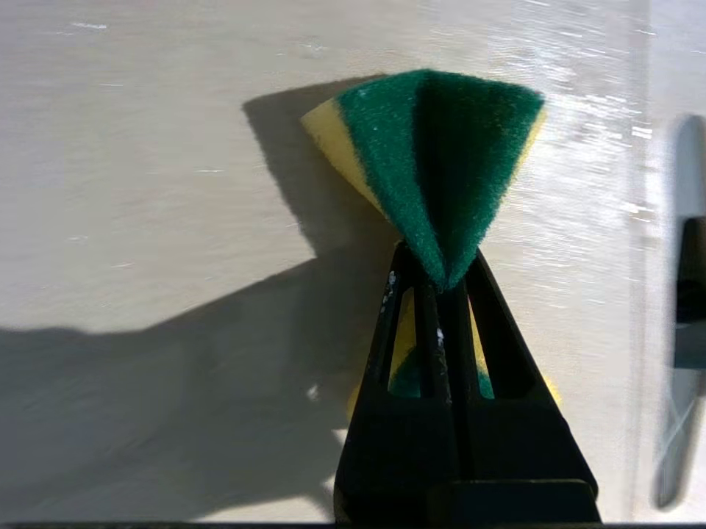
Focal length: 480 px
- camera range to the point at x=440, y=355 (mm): 89
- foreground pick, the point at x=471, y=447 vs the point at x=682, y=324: point at x=471, y=447
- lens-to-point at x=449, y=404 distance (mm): 81
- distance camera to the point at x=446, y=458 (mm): 74
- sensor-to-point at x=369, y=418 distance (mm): 81
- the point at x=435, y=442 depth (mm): 77
